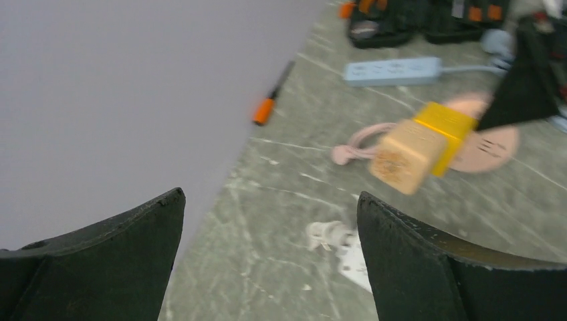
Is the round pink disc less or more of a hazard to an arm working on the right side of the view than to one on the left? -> more
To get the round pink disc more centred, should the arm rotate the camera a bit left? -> no
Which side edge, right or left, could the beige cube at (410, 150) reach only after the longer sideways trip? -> left
